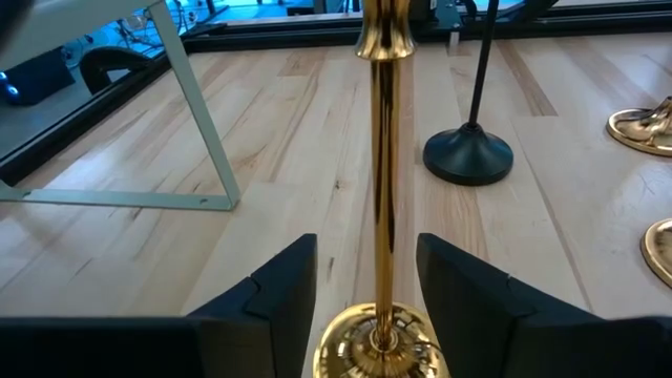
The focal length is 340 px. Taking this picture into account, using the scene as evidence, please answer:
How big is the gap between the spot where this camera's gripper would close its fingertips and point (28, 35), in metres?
0.135

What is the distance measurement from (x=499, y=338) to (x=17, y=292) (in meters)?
0.293

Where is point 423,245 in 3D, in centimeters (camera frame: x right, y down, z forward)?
(2.5, 1.5, 9.9)

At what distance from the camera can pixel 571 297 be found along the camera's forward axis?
0.183 m

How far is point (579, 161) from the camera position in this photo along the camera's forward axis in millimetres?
268

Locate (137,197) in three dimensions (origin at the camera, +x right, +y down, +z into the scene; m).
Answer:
(-0.170, 0.004, 0.286)

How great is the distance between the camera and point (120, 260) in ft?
0.770

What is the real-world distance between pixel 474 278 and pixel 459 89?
1.151 ft

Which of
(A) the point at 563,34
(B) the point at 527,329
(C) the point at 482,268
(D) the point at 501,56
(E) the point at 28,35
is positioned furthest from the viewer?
(A) the point at 563,34

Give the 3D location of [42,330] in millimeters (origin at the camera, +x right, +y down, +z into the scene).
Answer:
(-30, 14, 35)

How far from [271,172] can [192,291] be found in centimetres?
12.1

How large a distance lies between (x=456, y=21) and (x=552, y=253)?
39.7 cm

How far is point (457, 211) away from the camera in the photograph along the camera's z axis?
23.9cm

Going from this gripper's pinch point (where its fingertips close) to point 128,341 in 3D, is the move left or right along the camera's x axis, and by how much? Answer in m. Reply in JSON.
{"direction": "left", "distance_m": 0.032}

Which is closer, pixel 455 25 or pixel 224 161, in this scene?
pixel 224 161

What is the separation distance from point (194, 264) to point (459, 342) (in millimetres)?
194

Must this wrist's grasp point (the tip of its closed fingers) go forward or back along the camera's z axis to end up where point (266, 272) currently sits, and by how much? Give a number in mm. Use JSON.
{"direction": "back", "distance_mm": 33}

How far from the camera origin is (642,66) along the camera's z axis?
38.0 cm

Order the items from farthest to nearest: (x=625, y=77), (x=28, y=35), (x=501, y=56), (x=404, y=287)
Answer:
(x=501, y=56)
(x=625, y=77)
(x=404, y=287)
(x=28, y=35)

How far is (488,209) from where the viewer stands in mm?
238

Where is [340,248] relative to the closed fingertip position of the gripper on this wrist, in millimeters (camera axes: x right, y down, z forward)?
(-8, 17, 115)

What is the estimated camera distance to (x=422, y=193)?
25.7 cm

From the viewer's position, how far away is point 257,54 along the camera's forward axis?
543mm

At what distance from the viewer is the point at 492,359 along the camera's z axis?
0.211ft

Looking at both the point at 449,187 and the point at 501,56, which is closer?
the point at 449,187

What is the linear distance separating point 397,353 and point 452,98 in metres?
0.289

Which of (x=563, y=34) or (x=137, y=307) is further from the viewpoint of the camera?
(x=563, y=34)
